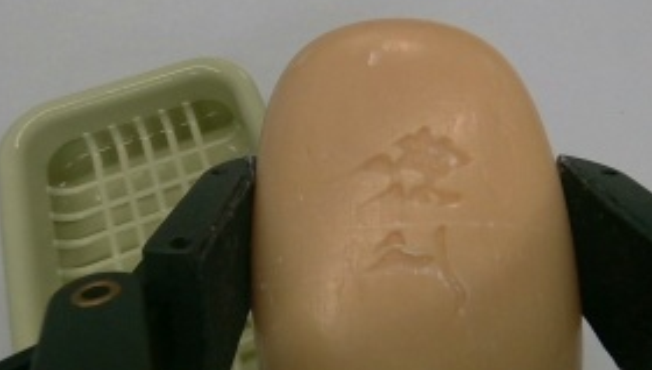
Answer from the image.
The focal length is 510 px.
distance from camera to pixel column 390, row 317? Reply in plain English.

In this image, the depth of pixel column 390, row 317 is roughly 7.2 cm.

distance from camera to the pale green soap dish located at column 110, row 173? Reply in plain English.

In this image, the depth of the pale green soap dish located at column 110, row 173 is roughly 17.8 cm.

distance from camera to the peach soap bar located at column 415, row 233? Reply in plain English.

In this image, the depth of the peach soap bar located at column 415, row 233 is roughly 7.6 cm.

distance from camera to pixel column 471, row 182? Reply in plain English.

In this image, the depth of pixel column 471, row 182 is roughly 7.9 cm.

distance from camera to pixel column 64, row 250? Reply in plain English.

In this image, the depth of pixel column 64, row 250 is roughly 16.3 cm.

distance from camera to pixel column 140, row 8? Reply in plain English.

In this image, the depth of pixel column 140, row 8 is roughly 22.9 cm.

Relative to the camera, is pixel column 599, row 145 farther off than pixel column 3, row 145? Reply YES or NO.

YES

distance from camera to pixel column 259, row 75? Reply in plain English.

The estimated depth of pixel column 259, row 75 from the camera is 21.2 cm.

